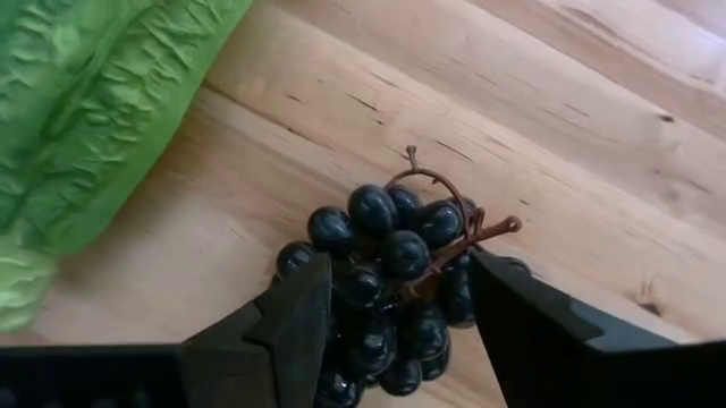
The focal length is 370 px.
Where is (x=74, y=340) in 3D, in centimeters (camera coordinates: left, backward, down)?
(12.1, -14.8, 5.6)

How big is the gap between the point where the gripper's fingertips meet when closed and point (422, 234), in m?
0.031

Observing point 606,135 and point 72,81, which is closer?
point 72,81

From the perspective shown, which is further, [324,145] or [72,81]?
[324,145]

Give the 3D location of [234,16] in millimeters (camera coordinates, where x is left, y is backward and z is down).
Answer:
(50, -134, -69)

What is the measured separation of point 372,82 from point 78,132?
0.108m

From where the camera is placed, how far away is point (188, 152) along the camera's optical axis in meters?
0.154

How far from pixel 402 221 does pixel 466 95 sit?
0.223ft

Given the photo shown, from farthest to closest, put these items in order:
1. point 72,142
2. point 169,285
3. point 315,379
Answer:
point 169,285 > point 72,142 > point 315,379

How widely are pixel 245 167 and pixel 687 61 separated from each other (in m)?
0.213

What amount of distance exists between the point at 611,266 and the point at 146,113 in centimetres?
20.2

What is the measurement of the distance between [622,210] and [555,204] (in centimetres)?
3.3

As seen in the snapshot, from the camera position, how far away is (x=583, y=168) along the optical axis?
0.170 meters

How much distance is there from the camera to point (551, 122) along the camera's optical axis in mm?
169

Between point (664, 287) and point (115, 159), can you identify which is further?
point (664, 287)

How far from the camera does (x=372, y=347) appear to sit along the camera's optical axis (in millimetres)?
123

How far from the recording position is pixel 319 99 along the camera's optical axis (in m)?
0.159

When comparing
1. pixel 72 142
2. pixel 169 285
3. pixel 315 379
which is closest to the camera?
pixel 315 379

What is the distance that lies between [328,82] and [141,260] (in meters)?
0.109

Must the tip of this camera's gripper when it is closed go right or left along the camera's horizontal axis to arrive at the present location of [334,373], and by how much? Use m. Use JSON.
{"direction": "left", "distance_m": 0.023}

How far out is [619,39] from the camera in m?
0.172

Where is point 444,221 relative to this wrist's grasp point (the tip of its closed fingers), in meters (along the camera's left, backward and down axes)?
(-0.017, -0.028, -0.012)

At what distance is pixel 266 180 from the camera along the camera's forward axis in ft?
0.513

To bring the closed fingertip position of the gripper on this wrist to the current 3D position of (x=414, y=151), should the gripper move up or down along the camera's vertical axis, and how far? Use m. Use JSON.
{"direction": "up", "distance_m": 0.042}

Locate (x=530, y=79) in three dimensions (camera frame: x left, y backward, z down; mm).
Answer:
(-74, -168, -57)

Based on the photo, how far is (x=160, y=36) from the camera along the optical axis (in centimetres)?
11.8

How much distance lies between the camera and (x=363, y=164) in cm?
16.0
